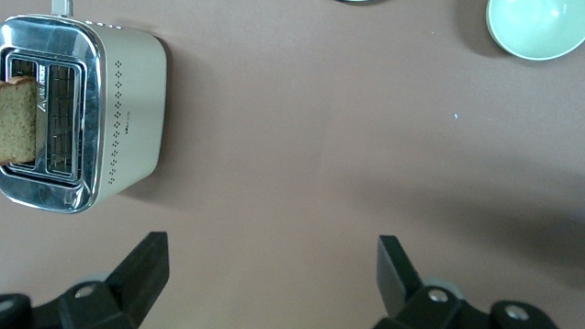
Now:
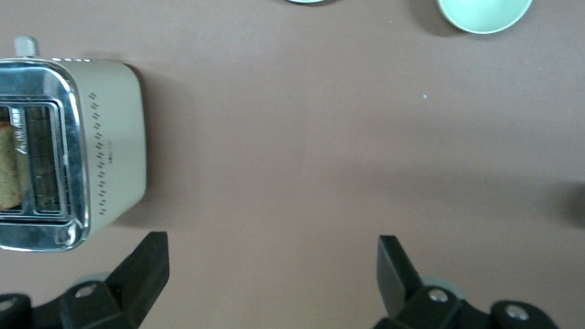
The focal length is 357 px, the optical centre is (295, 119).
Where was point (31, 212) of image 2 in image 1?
[43, 170]
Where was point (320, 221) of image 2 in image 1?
[326, 225]
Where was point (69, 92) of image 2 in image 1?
[96, 57]
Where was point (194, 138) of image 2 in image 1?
[212, 121]
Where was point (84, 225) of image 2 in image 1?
[91, 191]
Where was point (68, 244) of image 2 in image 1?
[74, 207]
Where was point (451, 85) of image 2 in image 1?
[485, 109]
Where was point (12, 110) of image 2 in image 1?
[39, 67]
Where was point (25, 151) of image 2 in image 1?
[45, 109]
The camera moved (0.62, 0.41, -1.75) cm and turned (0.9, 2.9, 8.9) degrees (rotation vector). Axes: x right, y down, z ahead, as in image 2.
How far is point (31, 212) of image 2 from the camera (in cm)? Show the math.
Same point in image 1: (43, 170)
Lens distortion: small
Without the rotation = (43, 170) rotated by (-0.9, -2.9, -8.9) degrees = (26, 219)
Parallax in y = 219 - 212 = 7 px, too small to triangulate
Estimated depth: about 46.5 cm
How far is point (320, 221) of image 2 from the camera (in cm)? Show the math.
Same point in image 1: (326, 225)
Lens distortion: small
Without the rotation = (326, 225) rotated by (-0.9, -2.9, -8.9) degrees = (324, 226)
Parallax in y = 226 - 221 = 5 px, too small to triangulate
Estimated depth: about 61.7 cm
